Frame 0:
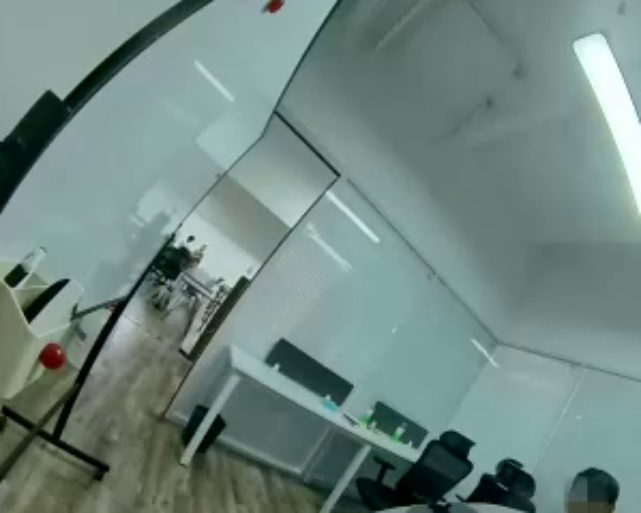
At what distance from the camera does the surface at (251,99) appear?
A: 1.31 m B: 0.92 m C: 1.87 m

B

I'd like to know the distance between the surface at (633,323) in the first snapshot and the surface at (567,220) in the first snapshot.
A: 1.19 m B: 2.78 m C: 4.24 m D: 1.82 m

A

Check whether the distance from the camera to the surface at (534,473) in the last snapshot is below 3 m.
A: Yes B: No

A

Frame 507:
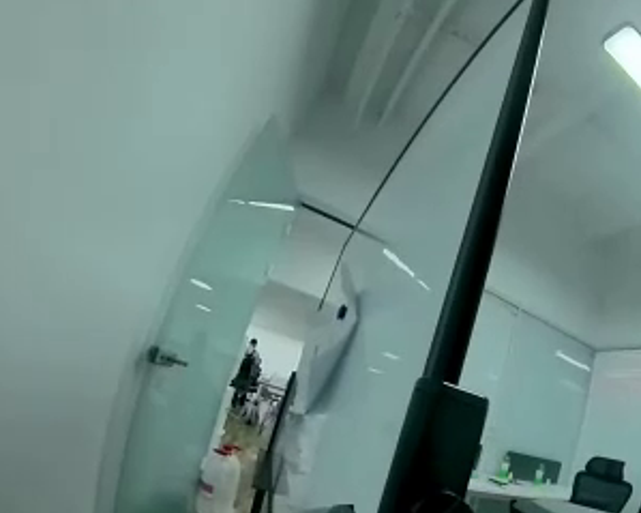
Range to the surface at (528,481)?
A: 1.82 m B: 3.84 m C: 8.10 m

A

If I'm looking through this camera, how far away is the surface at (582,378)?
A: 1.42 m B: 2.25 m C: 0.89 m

B

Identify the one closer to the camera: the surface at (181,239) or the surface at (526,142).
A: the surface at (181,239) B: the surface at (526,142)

A

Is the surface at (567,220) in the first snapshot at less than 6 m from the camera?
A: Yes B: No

A

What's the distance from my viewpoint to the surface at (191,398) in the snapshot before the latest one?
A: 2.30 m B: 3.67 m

A

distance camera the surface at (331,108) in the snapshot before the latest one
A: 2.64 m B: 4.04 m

A

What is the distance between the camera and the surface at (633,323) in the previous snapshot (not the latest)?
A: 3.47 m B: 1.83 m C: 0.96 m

B

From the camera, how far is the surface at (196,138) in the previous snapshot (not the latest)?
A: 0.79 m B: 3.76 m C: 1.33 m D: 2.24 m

A

